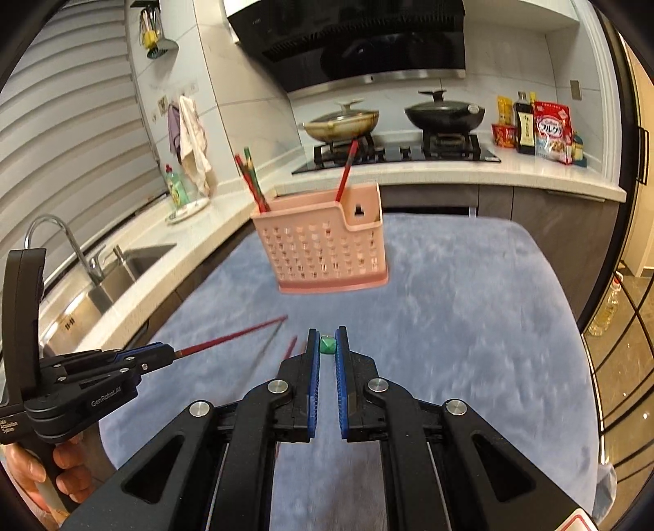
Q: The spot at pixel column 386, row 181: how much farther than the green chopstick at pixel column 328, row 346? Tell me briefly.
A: 596 millimeters farther.
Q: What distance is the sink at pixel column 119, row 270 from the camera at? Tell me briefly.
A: Roughly 689 millimeters.
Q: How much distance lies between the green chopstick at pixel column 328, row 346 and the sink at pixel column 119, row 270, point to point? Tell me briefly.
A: Best guess: 954 millimeters.
